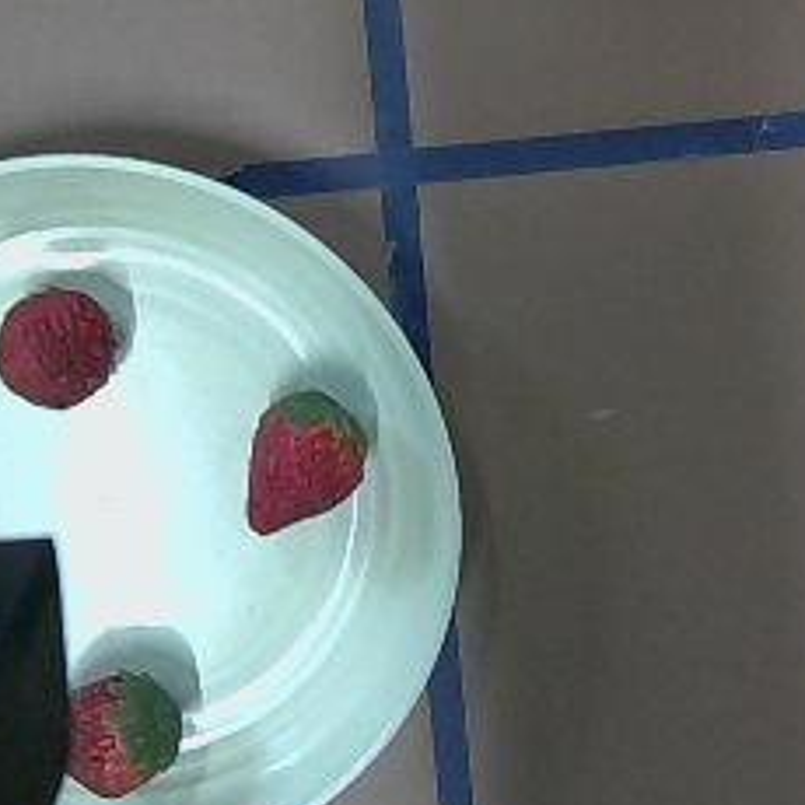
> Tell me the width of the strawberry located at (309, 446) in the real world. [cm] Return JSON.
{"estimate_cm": 3.0}
